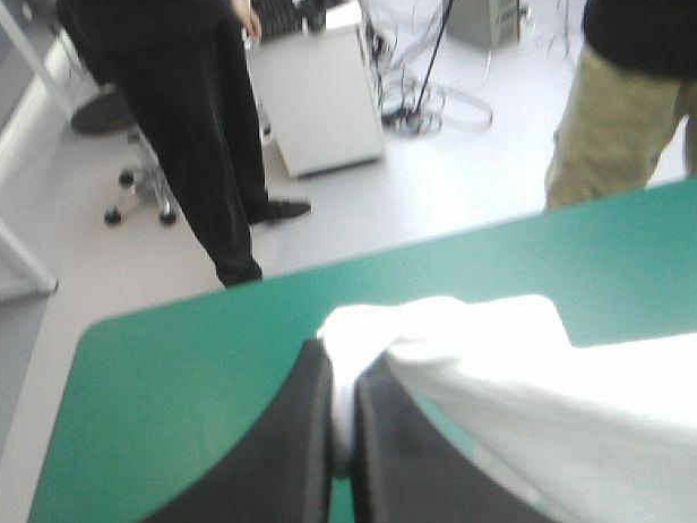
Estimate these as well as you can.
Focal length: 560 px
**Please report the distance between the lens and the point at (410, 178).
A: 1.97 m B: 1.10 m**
A

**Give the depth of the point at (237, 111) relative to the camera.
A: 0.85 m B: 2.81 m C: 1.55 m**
C

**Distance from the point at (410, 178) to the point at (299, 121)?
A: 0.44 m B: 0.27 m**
A

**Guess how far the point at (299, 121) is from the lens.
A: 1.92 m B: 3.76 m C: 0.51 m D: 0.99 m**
A

